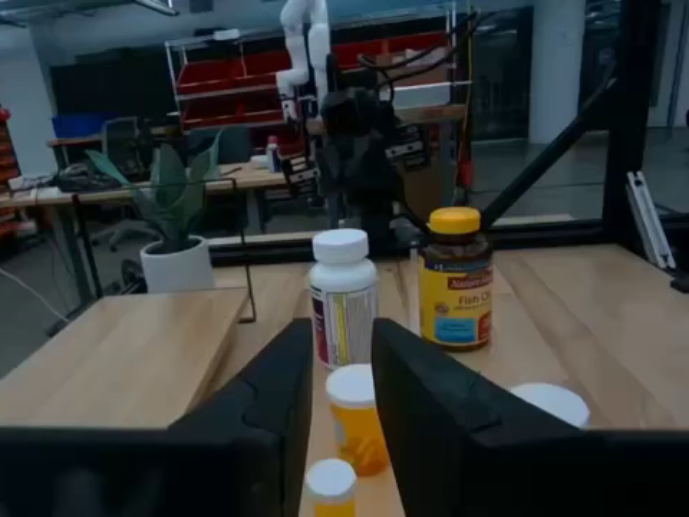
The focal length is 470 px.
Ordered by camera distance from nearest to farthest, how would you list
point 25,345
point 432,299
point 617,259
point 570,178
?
1. point 432,299
2. point 617,259
3. point 25,345
4. point 570,178

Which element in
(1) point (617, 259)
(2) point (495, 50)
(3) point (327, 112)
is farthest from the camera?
(2) point (495, 50)

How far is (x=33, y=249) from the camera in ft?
13.717

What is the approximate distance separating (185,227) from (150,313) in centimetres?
17.7

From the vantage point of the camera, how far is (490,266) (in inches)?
18.23

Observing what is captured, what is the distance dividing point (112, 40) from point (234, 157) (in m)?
2.398

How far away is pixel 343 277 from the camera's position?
423 millimetres

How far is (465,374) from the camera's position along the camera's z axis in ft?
0.257

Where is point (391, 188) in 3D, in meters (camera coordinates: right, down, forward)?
(0.069, -0.106, 0.720)

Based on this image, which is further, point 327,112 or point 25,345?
point 25,345

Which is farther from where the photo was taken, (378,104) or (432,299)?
(378,104)

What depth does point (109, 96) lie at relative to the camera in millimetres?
4453

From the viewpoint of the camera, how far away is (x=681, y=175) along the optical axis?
12.939 feet

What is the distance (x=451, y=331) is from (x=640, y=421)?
166mm

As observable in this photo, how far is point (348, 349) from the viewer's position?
450 mm

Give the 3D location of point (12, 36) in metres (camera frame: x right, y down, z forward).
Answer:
(-3.287, -2.197, 4.321)

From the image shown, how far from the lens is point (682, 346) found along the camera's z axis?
46.5 cm

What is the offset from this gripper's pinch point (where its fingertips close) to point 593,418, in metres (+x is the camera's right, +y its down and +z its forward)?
(0.192, 0.105, 0.266)

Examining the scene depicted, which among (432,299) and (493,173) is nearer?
(432,299)

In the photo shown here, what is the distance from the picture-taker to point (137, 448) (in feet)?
0.107

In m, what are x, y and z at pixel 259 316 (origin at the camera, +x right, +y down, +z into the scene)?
(-0.111, 0.075, 0.592)

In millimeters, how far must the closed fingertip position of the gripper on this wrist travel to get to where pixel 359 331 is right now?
338

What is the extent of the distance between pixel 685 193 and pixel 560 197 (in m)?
0.856

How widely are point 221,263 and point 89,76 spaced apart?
15.367 ft

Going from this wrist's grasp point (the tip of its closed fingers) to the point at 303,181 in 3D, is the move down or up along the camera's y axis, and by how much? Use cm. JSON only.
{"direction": "up", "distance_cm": 12.2}

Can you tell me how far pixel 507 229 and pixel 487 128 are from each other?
411.7cm

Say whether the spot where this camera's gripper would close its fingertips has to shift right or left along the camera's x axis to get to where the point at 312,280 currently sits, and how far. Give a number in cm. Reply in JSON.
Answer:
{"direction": "left", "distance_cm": 3.3}
